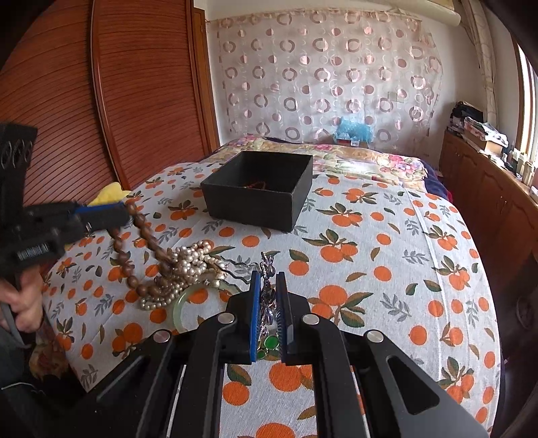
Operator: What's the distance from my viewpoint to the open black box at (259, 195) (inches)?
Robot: 9.5 inches
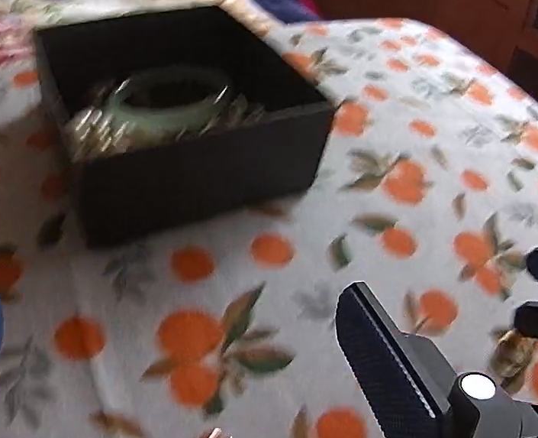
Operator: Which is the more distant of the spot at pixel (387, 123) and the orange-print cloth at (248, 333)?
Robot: the spot at pixel (387, 123)
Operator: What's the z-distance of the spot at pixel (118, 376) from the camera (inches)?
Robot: 6.7 inches
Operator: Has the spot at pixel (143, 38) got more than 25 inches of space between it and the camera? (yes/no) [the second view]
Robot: no
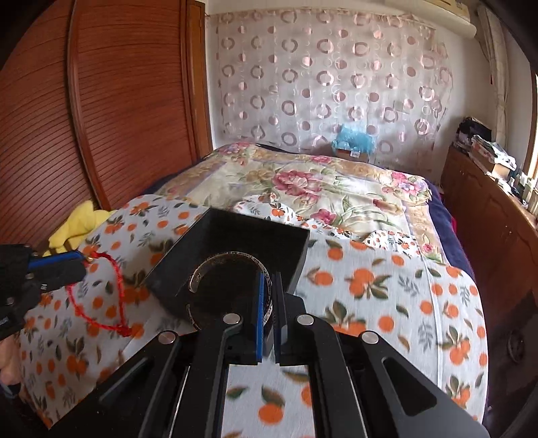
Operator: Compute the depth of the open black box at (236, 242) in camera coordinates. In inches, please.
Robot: 10.2 inches
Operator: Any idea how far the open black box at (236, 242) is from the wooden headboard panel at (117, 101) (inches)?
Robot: 36.2 inches
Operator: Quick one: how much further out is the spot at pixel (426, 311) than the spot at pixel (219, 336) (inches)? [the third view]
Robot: 4.5 inches
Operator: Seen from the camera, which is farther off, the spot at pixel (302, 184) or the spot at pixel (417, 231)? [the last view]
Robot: the spot at pixel (302, 184)
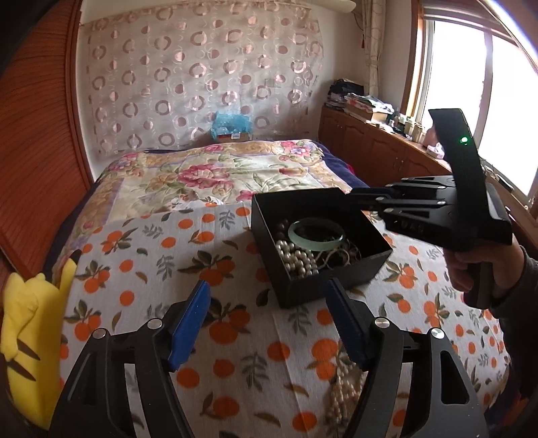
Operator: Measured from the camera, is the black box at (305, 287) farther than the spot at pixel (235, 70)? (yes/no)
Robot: no
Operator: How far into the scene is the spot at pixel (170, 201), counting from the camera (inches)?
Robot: 29.4 inches
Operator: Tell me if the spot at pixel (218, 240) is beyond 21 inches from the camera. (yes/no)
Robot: no
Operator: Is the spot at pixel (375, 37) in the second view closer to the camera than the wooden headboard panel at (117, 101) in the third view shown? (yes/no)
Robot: yes
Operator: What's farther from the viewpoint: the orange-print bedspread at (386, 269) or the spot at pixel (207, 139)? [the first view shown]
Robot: the spot at pixel (207, 139)
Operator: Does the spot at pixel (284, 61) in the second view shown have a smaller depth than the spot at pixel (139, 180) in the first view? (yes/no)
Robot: yes
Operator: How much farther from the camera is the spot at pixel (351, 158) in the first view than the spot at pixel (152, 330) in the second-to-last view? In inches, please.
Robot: 38.8 inches
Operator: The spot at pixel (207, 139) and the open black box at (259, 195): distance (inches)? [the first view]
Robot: 52.6 inches
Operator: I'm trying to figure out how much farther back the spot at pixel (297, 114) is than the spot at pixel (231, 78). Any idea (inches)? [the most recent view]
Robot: 14.5 inches
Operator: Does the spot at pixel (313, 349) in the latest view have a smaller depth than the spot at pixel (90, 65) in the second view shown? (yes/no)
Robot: yes
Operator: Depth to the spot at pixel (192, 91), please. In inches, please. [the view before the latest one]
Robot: 40.0 inches
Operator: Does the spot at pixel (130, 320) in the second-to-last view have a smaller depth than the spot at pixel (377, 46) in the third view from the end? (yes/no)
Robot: yes
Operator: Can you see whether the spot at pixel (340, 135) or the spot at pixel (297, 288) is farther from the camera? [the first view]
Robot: the spot at pixel (340, 135)
